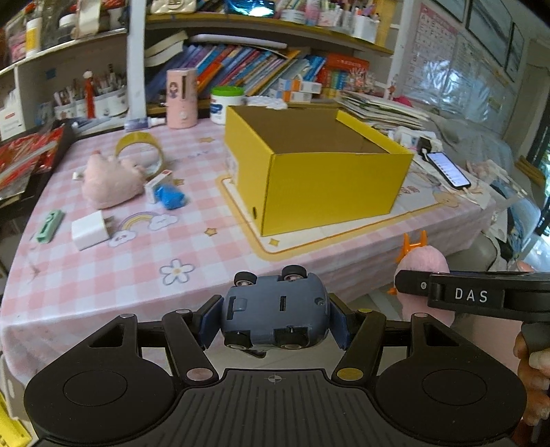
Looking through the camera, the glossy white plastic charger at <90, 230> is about 11 inches away.
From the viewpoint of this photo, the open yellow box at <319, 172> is 12 inches away.
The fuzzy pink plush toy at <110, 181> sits 12 inches from the camera.
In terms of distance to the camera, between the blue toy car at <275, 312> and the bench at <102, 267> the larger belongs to the bench.
